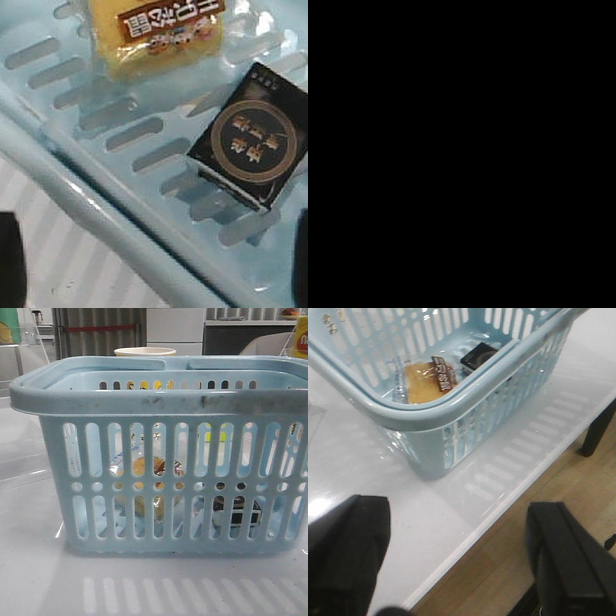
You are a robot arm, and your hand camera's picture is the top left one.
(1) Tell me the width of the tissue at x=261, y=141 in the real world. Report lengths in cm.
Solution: 5.3
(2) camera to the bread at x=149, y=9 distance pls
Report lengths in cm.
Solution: 36.9
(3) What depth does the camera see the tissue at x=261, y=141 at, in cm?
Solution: 35.9
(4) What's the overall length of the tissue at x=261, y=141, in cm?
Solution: 7.4
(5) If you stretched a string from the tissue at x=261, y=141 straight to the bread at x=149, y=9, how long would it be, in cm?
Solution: 10.0
